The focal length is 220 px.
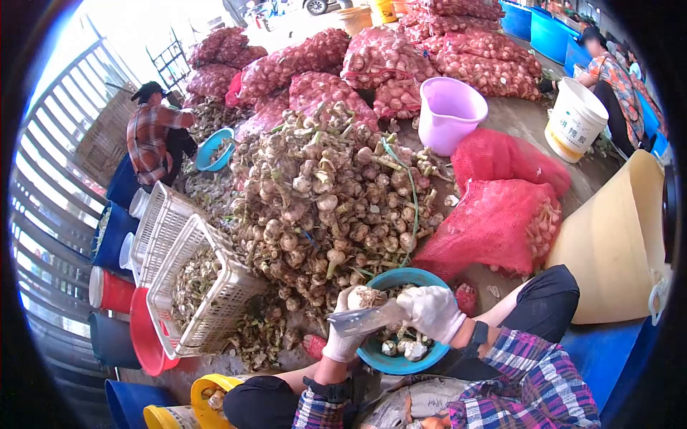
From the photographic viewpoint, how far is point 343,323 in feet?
0.991

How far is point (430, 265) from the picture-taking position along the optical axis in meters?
0.643

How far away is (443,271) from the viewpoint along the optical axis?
2.074 feet

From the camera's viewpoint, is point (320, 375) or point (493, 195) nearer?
point (320, 375)

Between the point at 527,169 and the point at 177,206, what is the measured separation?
1.452m

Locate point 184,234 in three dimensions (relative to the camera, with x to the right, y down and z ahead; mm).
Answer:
(-657, 81, 721)

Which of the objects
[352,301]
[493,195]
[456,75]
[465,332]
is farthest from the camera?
[456,75]

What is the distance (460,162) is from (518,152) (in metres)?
0.236

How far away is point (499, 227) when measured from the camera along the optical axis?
514 millimetres

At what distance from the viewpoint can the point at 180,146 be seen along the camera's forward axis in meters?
1.126

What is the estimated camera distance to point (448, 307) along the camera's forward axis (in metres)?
0.310

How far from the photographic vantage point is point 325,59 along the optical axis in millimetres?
1055

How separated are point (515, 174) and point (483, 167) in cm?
13.6

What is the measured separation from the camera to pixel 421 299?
0.317 meters

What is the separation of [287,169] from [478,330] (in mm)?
593

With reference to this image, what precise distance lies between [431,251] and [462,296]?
7.35 inches

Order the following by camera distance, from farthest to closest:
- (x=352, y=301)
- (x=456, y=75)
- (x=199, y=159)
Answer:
(x=199, y=159) → (x=456, y=75) → (x=352, y=301)

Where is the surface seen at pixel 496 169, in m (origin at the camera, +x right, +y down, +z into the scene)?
(0.507, -0.153, 0.595)

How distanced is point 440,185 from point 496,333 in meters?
0.654

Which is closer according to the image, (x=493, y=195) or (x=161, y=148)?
(x=493, y=195)

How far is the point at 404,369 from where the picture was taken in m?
0.465

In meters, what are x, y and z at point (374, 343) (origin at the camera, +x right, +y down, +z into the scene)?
(0.089, 0.390, 0.577)

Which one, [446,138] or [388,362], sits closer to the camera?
[388,362]
